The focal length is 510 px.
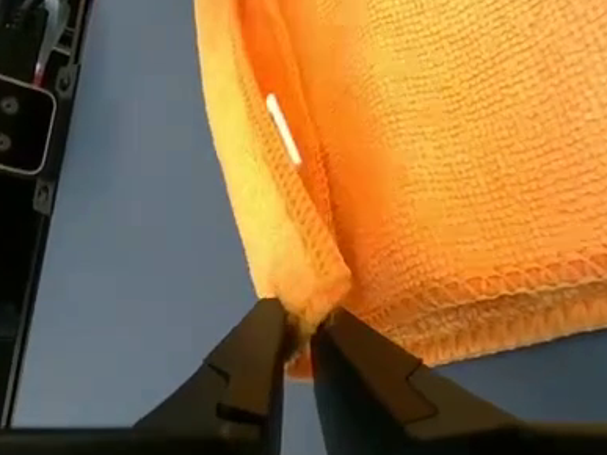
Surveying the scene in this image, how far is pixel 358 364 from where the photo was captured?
0.077 meters

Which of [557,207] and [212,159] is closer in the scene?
[557,207]

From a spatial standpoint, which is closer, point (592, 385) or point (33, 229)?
point (592, 385)

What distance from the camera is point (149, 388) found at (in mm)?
183

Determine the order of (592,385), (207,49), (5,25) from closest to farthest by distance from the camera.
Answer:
(592,385), (207,49), (5,25)

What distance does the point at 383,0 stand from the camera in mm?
133

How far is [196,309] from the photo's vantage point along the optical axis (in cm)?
17.2

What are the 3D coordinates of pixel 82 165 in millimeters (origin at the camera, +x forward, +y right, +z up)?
(241, -109, 31)

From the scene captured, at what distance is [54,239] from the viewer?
0.819 ft

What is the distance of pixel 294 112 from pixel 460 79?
0.139ft

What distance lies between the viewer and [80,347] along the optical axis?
219mm

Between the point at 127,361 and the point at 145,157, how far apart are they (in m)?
0.083

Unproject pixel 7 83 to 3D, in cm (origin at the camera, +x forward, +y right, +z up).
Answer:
(22.7, -14.0, 6.8)

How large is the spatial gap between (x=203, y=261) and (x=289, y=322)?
0.078m

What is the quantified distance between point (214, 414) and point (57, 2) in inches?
10.66

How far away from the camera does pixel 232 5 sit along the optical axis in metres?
0.148

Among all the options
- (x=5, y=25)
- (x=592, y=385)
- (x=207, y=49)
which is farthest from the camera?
(x=5, y=25)

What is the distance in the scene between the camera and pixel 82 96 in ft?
0.818

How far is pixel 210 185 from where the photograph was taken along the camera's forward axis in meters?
0.176

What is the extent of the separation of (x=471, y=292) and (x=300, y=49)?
84mm

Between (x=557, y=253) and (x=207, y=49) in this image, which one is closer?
(x=557, y=253)

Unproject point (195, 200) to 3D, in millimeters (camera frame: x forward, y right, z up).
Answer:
(180, -39, 10)

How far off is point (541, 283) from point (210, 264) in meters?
0.103
